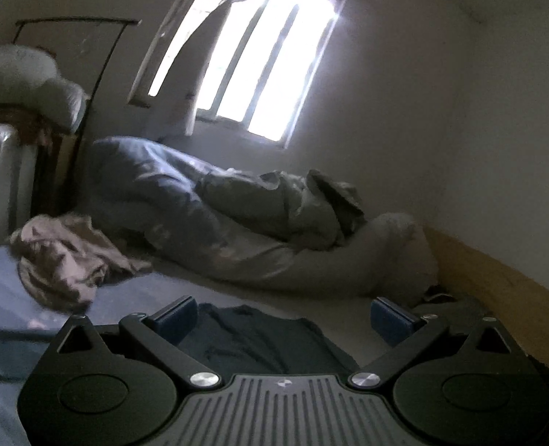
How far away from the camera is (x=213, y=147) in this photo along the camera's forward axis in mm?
1356

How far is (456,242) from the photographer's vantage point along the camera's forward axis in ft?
4.435

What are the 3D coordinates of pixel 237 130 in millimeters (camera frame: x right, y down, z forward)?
(-200, -500, 1418)

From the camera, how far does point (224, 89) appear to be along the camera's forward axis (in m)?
1.371

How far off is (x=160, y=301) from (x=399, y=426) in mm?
644

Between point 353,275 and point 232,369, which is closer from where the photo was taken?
point 232,369

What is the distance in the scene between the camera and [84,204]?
836mm

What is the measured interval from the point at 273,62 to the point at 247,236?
3.607 feet

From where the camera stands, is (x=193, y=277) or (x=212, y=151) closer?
(x=193, y=277)

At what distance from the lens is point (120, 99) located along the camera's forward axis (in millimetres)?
1211

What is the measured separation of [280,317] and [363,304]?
1.460 feet

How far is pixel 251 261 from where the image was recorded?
0.819m

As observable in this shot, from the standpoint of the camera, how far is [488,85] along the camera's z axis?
1.345 meters

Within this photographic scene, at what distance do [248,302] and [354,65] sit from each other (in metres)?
1.385

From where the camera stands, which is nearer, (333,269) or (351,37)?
(333,269)

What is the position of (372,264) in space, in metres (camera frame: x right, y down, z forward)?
(0.371, 0.156, 0.995)

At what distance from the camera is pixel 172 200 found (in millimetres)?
809

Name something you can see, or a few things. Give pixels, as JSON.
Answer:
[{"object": "window", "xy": [255, 59]}]
